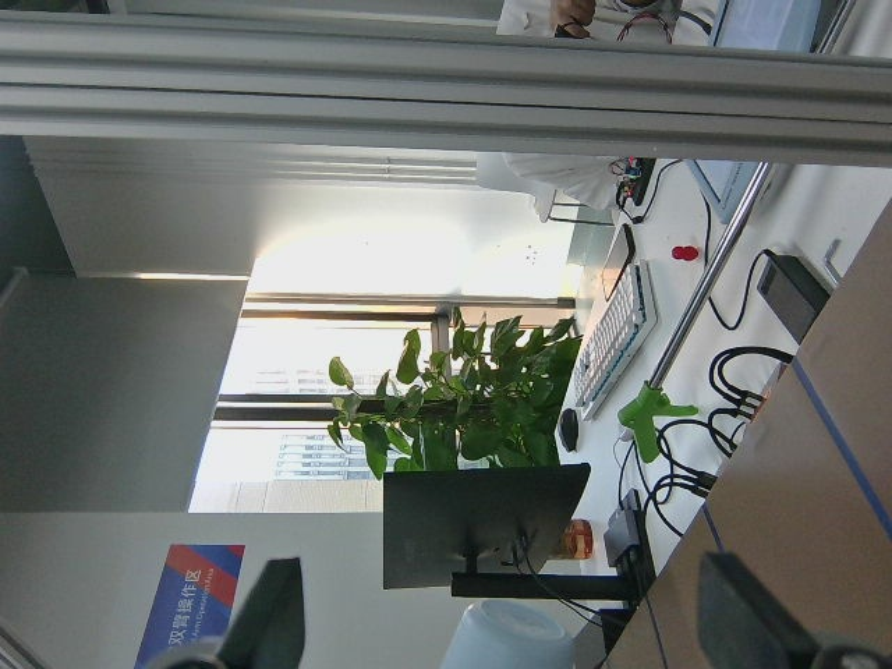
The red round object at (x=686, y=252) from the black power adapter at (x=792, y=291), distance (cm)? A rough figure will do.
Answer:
28
